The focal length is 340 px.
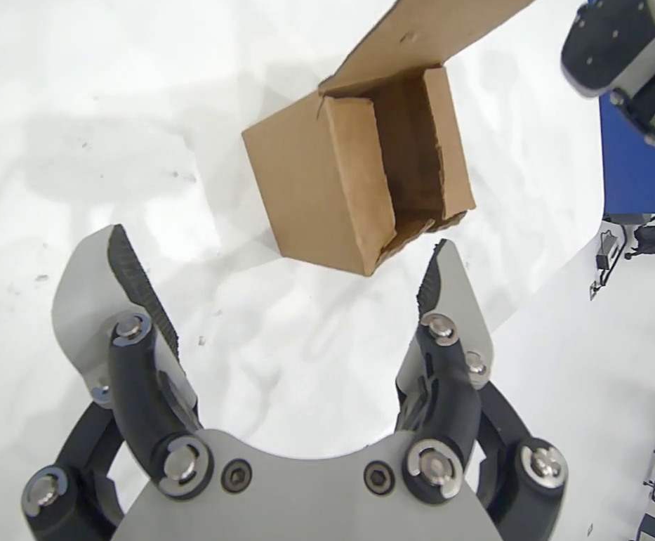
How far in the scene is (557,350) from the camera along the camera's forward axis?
2.25m

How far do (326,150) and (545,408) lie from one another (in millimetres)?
2750

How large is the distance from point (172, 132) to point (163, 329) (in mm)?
120

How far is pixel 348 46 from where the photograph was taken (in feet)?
0.71

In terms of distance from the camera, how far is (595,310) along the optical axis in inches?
100.74

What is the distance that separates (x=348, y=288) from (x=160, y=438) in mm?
194

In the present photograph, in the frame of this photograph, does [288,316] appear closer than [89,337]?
No

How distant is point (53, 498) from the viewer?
0.207ft

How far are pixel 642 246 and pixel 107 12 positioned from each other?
381.4cm

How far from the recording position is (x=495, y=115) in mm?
328

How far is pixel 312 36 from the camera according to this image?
7.93 inches

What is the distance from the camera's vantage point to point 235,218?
0.19 m

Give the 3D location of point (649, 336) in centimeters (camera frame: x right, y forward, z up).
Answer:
(343.5, 362.4, -71.4)

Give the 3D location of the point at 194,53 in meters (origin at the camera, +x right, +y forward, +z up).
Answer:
(-0.070, 0.163, 0.115)

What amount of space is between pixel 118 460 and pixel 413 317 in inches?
9.06

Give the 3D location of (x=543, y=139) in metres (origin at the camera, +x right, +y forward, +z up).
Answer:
(0.256, 0.392, 0.154)

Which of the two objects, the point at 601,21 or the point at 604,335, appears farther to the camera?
the point at 604,335

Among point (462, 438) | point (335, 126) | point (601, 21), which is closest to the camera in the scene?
point (462, 438)

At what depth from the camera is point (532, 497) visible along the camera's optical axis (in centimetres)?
6.8

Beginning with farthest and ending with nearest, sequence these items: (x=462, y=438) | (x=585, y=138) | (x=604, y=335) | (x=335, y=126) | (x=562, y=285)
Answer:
1. (x=604, y=335)
2. (x=562, y=285)
3. (x=585, y=138)
4. (x=335, y=126)
5. (x=462, y=438)

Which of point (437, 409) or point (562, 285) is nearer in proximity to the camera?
point (437, 409)

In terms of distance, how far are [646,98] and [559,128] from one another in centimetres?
27.3

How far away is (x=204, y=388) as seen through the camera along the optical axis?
197 millimetres
